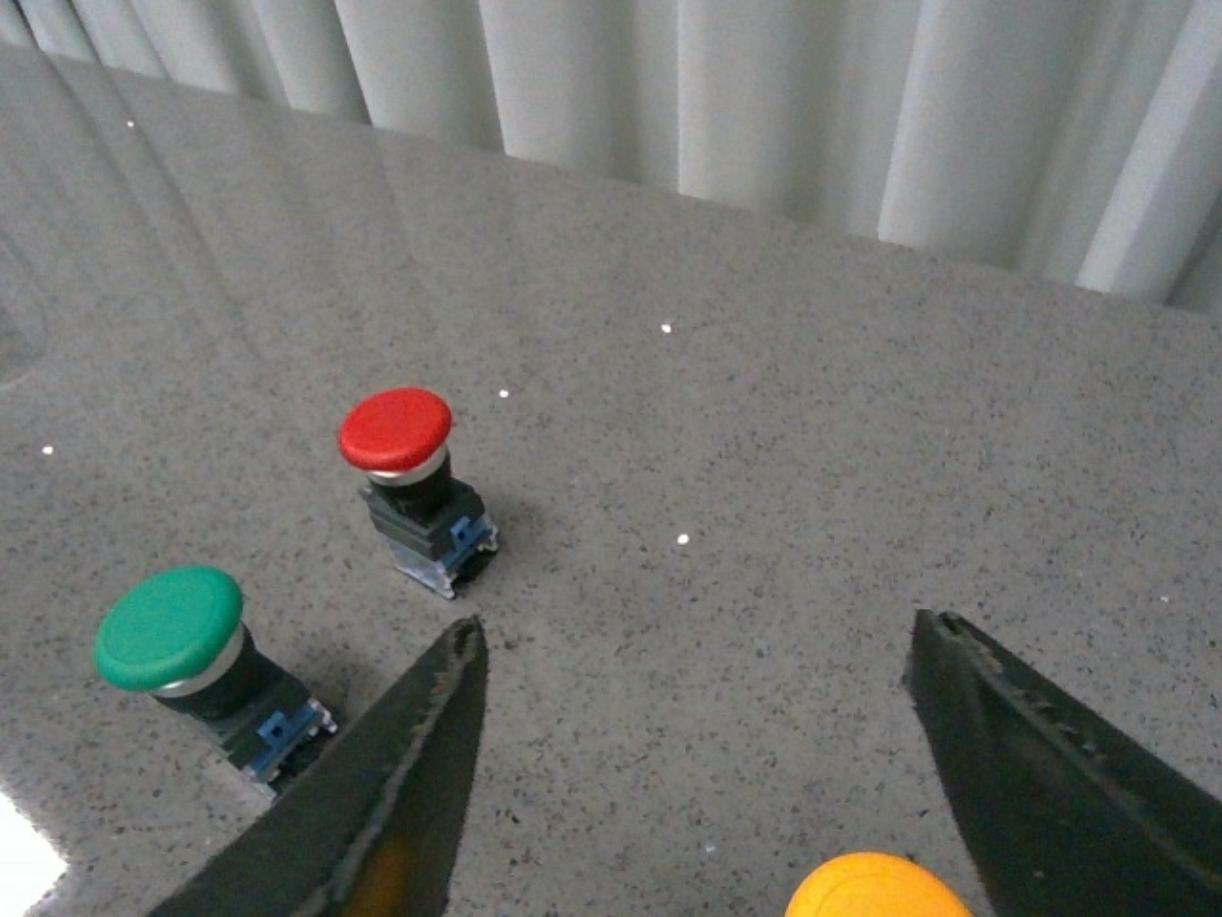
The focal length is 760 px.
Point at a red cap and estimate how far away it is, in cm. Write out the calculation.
Pixel: (396, 428)
Opposite edges: (340, 429), (449, 429)
Size in pixels = 449 - 340 = 109 px
Actual size ~ 3.6 cm
Distance from the camera = focal length * actual size / size in pixels = 760 * 3.6 / 109 = 25.1 cm
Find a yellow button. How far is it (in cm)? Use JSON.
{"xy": [854, 883], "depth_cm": 14.7}
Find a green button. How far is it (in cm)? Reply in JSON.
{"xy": [172, 625], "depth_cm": 20.4}
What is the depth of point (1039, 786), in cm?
7.4
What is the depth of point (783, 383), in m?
0.375
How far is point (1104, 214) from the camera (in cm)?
41.1
